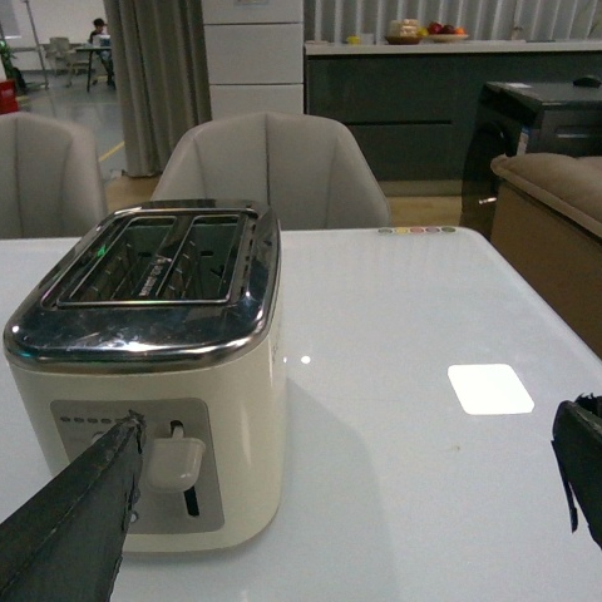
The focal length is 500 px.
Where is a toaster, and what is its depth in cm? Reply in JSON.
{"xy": [154, 364], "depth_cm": 24.7}
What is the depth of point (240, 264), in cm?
33.2
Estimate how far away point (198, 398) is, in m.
0.256
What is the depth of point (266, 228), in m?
0.388
